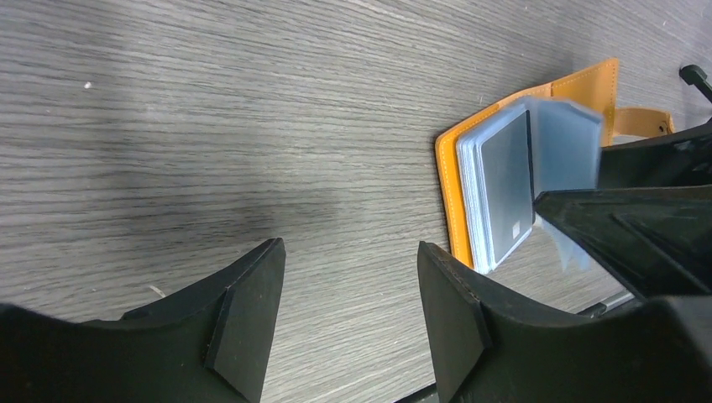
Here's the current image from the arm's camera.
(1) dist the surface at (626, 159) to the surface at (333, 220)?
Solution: Just about 19.0 centimetres.
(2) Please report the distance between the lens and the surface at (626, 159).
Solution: The camera is 22.4 centimetres from the surface at (626, 159).
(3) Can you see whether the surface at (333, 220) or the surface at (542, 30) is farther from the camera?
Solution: I'd go with the surface at (542, 30).
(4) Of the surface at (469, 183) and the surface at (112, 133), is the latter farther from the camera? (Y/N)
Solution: N.
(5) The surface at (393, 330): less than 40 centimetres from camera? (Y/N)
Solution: Y.
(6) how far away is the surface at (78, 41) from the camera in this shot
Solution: It's roughly 10.4 centimetres from the lens.
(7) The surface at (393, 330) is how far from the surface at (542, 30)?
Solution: Just about 21.1 centimetres.
